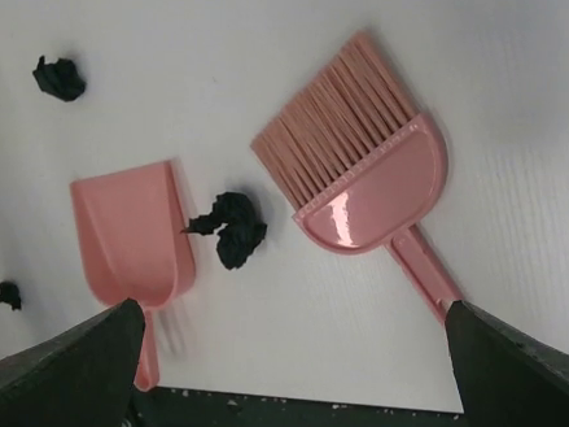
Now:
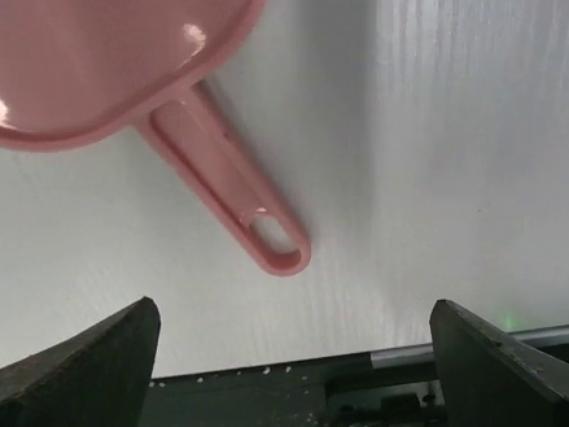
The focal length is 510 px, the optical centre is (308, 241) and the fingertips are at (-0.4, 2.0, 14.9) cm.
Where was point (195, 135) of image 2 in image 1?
[411, 251]
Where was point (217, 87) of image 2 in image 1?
[422, 229]
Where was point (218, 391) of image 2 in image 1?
[425, 426]
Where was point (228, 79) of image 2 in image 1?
[428, 226]
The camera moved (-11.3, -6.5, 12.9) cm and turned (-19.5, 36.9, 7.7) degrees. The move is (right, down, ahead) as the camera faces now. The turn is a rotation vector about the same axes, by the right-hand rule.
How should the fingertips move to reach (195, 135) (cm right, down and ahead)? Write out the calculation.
In image 1: (411, 251)
Lens distortion: small
With the camera's turn undone = (411, 251) rotated by (19.5, -36.9, -7.7) degrees = (45, 67)
Disparity in x = 45 − 195 = -150 px
Pixels from centre = 45 − 308 = -263 px
Depth = (focal length × move right − pixels from centre × move ahead) / disparity = (510 × (-11.3) − (-263) × 12.9) / (-150) = (-5763 − (-3392.7)) / (-150) = -2370.3 / (-150) = 15.8 cm
Right of the camera = (x − centre x) × depth / focal length = (195 − 308) × 15.8 / 510 = -3.5 cm
Down from the camera = (y − centre y) × depth / focal length = (135 − 241) × 15.8 / 510 = -3.3 cm
From the fingertips = (right, down, depth) − fingertips = (-3.5, -3.3, 15.8) − (-0.4, 2.0, 14.9) = (-3.1, -5.3, 0.9) cm
If I closed now, would that point be between the fingertips? no
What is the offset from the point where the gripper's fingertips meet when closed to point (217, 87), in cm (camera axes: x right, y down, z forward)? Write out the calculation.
In image 1: (422, 229)
Lens distortion: small
With the camera's turn undone = (422, 229) rotated by (19.5, -36.9, -7.7) degrees = (53, 40)
Disparity in x = 53 − 217 = -164 px
Pixels from centre = 53 − 308 = -255 px
Depth = (focal length × move right − pixels from centre × move ahead) / disparity = (510 × (-11.3) − (-255) × 12.9) / (-164) = (-5763 − (-3289.5)) / (-164) = -2473.5 / (-164) = 15.1 cm
Right of the camera = (x − centre x) × depth / focal length = (217 − 308) × 15.1 / 510 = -2.7 cm
Down from the camera = (y − centre y) × depth / focal length = (87 − 241) × 15.1 / 510 = -4.6 cm
From the fingertips = (right, down, depth) − fingertips = (-2.7, -4.6, 15.1) − (-0.4, 2.0, 14.9) = (-2.3, -6.6, 0.2) cm
If I closed now, would that point be between the fingertips? no
